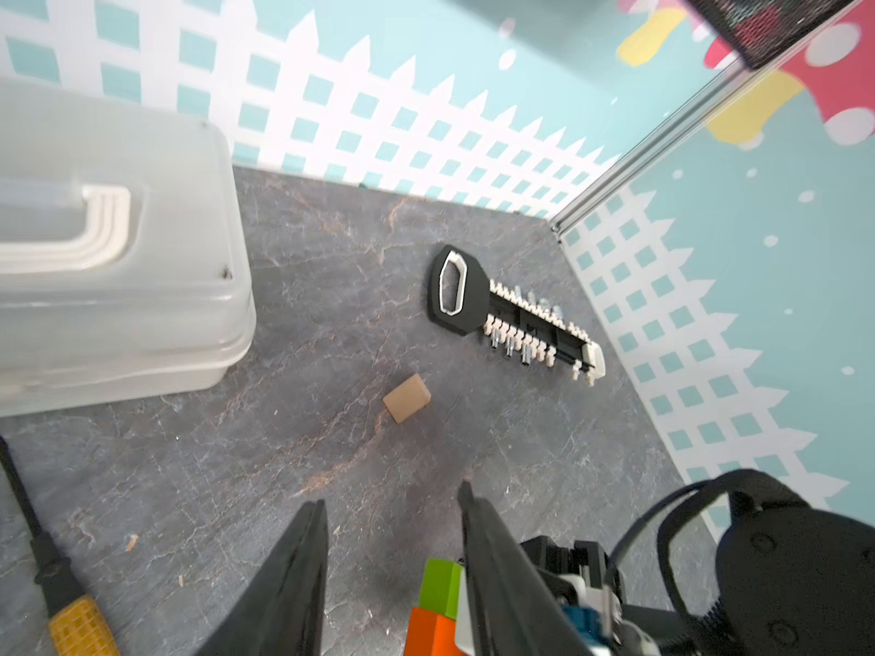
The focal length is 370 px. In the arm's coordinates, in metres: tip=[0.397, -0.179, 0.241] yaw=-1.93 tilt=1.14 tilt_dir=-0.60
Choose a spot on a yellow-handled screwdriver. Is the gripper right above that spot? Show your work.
Yellow-handled screwdriver: at (80, 634)
Spot straight below the gripper: (238, 569)
Error right in the picture ≈ -0.079 m
Error up in the picture ≈ -0.030 m
Picture right, in the arm's axes = (cos(yaw), sin(yaw)) = (cos(-1.93), sin(-1.93)) = (-0.352, -0.936)
Picture up, in the arm's axes = (-sin(yaw), cos(yaw)) = (0.936, -0.352)
Move = error right × picture right + error up × picture up = -0.079 × (-0.352, -0.936) + (-0.030) × (0.936, -0.352) = (0.000, 0.085) m
Target = tip + move = (0.397, -0.179) + (0.000, 0.085) = (0.397, -0.094) m
Length of the move = √(0.000² + 0.085²) = 0.085 m
Lined up (within 0.02 m)? 0.085 ≥ 0.02, so no
